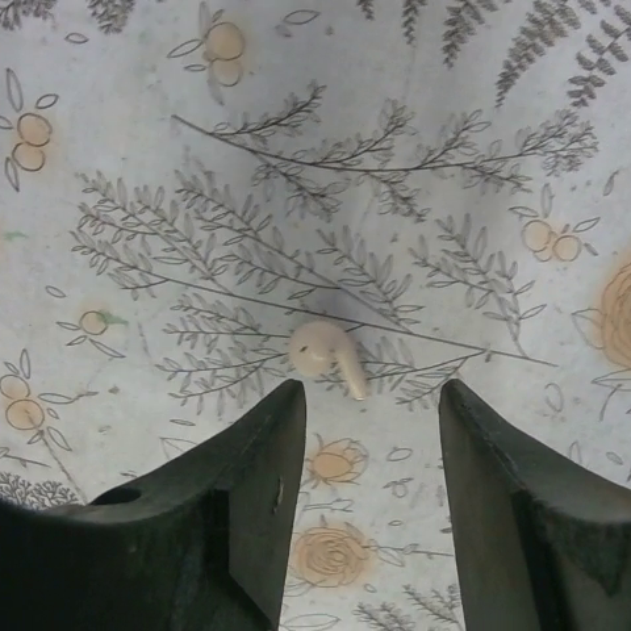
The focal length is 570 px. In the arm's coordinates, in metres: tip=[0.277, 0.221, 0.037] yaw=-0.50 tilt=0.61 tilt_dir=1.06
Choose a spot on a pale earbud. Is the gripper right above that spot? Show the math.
Pale earbud: at (321, 345)
Spot straight below the gripper: (371, 350)
Error right in the picture ≈ -0.016 m
Error up in the picture ≈ 0.002 m
Picture right, in the arm's axes = (cos(yaw), sin(yaw)) = (cos(-0.50), sin(-0.50)) = (0.878, -0.479)
Picture up, in the arm's axes = (-sin(yaw), cos(yaw)) = (0.479, 0.878)
Move = error right × picture right + error up × picture up = -0.016 × (0.878, -0.479) + 0.002 × (0.479, 0.878) = (-0.013, 0.009) m
Goal = tip + move = (0.277, 0.221) + (-0.013, 0.009) = (0.264, 0.230) m
Length of the move = √((-0.013)² + 0.009²) = 0.016 m
Lined up (within 0.02 m)? 0.016 < 0.02, so yes
